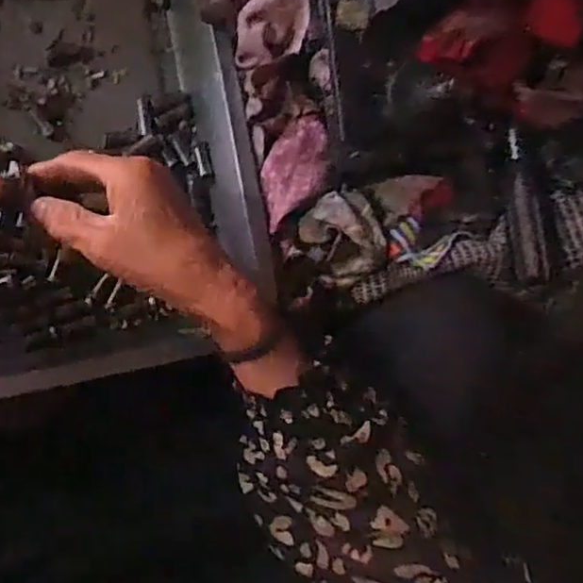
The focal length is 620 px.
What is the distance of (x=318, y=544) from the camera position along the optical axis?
0.36 metres

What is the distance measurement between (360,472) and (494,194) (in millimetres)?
231

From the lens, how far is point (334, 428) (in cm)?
33.7

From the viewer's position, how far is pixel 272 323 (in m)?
0.32

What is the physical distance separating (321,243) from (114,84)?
0.602 feet

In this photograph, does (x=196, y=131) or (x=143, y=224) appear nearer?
(x=143, y=224)

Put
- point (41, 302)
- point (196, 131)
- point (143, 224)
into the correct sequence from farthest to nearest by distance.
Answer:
1. point (196, 131)
2. point (41, 302)
3. point (143, 224)

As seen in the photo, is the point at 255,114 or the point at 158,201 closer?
the point at 158,201

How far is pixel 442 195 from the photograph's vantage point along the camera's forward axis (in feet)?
1.55

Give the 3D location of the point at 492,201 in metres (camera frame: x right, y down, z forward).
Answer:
(0.136, -0.063, 0.468)

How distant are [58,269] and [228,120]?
15.2cm

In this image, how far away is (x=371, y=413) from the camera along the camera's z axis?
0.35 metres

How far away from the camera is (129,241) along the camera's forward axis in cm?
30.3

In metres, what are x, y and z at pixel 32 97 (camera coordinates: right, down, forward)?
(-0.177, -0.134, 0.401)

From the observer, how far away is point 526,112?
45.3 centimetres

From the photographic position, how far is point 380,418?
1.170 ft

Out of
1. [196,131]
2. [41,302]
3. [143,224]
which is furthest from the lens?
[196,131]

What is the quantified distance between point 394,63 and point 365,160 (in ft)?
0.20

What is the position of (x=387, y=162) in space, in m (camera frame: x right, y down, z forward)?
(0.061, -0.086, 0.432)

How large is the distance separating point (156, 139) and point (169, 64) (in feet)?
0.21

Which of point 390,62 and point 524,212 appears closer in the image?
point 390,62

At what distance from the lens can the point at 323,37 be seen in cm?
40.7

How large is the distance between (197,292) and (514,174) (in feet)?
0.85
